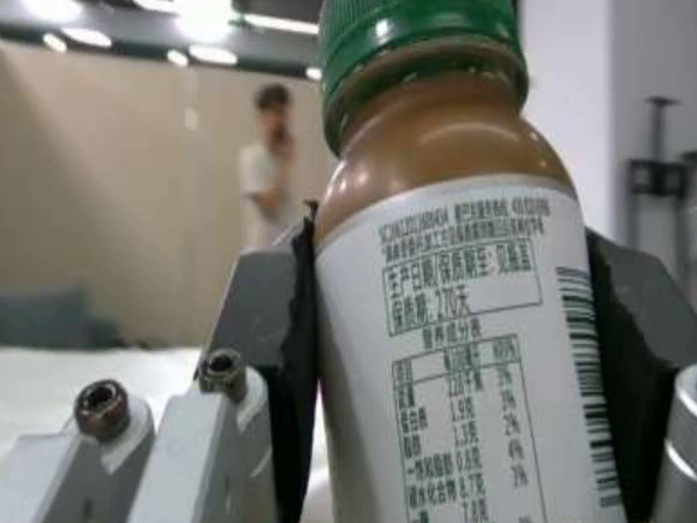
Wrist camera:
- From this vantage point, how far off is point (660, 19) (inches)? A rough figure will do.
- 173 inches.
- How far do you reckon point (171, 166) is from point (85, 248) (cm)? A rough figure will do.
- 65 centimeters.
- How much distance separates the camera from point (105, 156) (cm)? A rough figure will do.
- 380 centimeters.
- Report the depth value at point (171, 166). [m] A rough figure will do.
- 3.93 meters.
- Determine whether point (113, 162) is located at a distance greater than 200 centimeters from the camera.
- Yes.
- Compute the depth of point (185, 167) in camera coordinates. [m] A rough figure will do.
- 3.96 meters.
